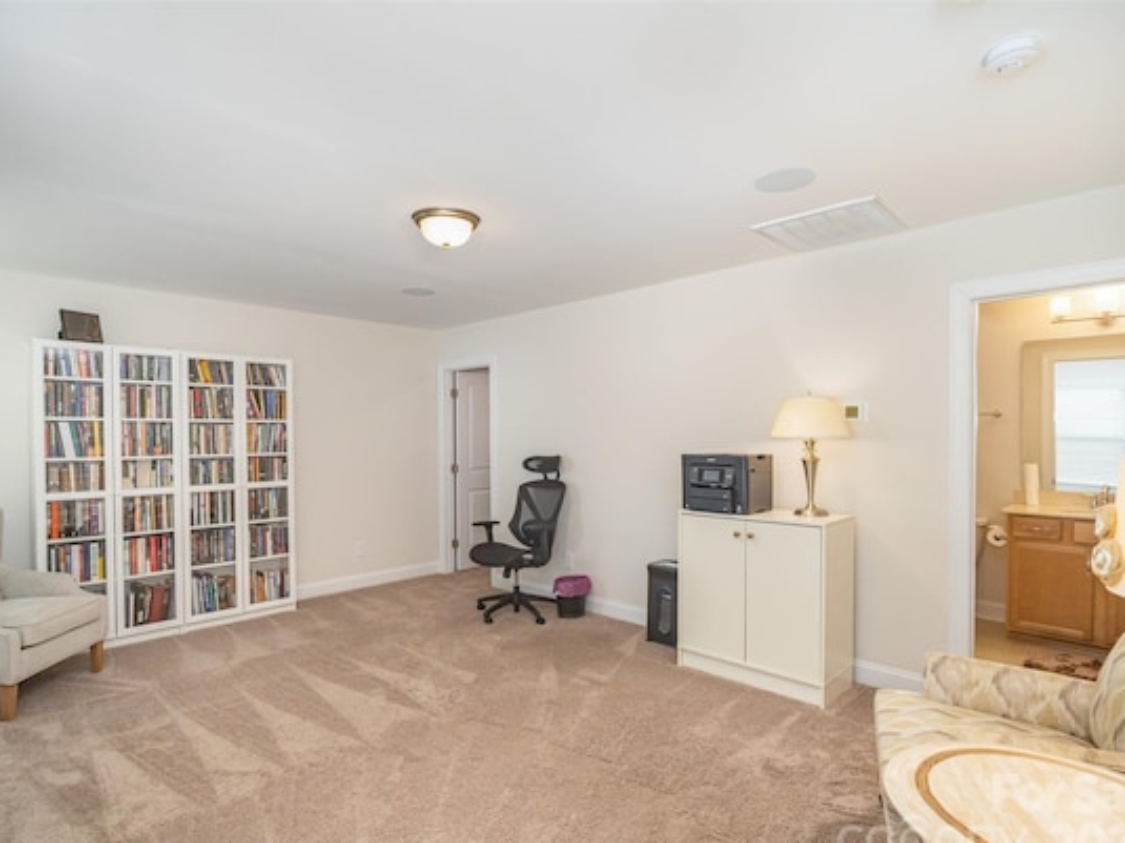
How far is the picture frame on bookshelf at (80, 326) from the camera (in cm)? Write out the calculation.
Edge pixels: (58, 333), (103, 333)
True span ≈ 28.9 cm
Span in pixels = 103 - 58 = 45 px
Focal length ≈ 630 px
Distance from the camera = focal length * true span / span in pixels = 630 * 28.9 / 45 = 404.6 cm
